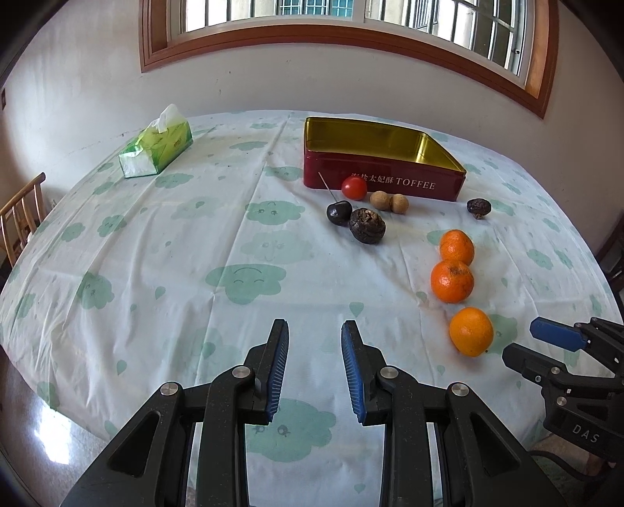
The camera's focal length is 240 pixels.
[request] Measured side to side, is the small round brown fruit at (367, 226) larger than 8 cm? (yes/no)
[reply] No
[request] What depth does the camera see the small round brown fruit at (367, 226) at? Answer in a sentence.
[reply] The image puts the small round brown fruit at (367, 226) at a depth of 22.1 cm.
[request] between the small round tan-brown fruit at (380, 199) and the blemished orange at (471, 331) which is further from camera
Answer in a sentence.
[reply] Between the small round tan-brown fruit at (380, 199) and the blemished orange at (471, 331), the object deeper in the scene is the small round tan-brown fruit.
